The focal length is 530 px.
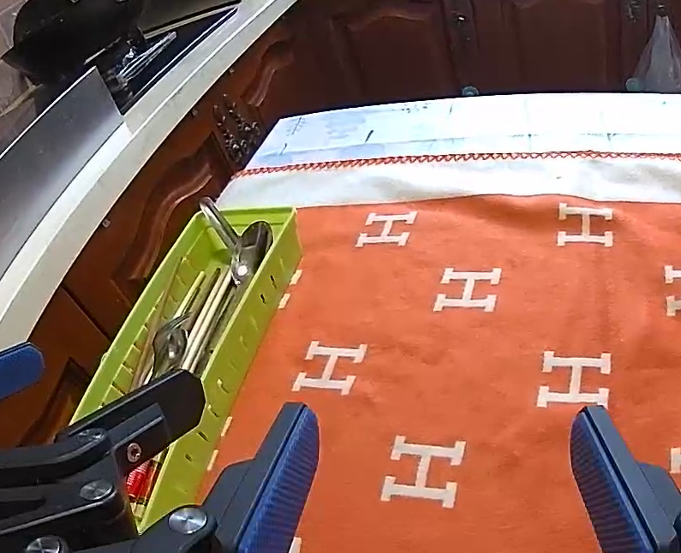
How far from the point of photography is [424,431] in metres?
0.327

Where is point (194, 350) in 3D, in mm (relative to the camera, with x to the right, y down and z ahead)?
(-124, 61, 429)

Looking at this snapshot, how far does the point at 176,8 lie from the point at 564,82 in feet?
2.870

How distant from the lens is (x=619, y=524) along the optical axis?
2.99 inches

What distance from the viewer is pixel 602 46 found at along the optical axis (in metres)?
0.930

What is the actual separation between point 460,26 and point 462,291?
820 millimetres

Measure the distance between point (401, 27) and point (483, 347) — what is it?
0.895 m

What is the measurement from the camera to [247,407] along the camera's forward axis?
1.272ft

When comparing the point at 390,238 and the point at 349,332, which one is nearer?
the point at 349,332

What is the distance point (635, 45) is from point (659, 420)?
952 millimetres

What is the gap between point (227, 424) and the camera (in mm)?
382

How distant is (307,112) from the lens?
3.563ft

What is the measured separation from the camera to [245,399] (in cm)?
39.4

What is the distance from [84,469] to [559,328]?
320 millimetres

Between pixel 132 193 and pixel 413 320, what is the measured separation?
41.7 centimetres

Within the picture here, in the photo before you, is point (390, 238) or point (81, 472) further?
point (390, 238)

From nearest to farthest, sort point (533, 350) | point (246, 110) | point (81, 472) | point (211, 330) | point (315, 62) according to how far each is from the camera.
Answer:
point (81, 472) → point (533, 350) → point (211, 330) → point (246, 110) → point (315, 62)

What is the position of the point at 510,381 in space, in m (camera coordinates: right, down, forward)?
(0.111, 0.070, 0.331)

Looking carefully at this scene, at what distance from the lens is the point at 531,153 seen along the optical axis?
0.492m

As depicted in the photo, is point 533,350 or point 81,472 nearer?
point 81,472

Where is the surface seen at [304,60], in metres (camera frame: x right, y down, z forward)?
(-0.093, -0.467, 1.080)

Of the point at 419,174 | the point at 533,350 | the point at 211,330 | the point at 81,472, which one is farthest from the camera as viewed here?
the point at 419,174

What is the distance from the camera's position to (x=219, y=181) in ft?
2.658
